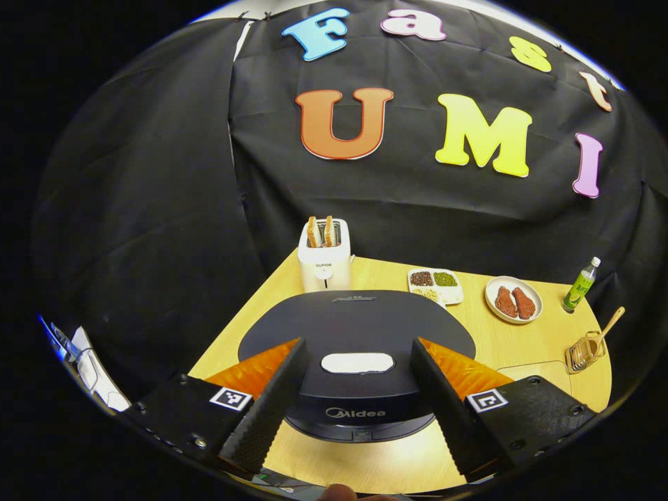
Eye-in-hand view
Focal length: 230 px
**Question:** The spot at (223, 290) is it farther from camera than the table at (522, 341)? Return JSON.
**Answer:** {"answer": true}

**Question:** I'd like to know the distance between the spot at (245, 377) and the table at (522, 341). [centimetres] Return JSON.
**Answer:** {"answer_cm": 55.8}

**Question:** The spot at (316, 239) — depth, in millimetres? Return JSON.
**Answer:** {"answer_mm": 528}

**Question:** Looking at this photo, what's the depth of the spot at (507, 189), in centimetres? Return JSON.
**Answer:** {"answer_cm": 53.5}

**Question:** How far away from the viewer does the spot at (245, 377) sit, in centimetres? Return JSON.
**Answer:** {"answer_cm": 9.3}

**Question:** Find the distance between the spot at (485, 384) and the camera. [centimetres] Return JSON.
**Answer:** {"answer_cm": 7.0}

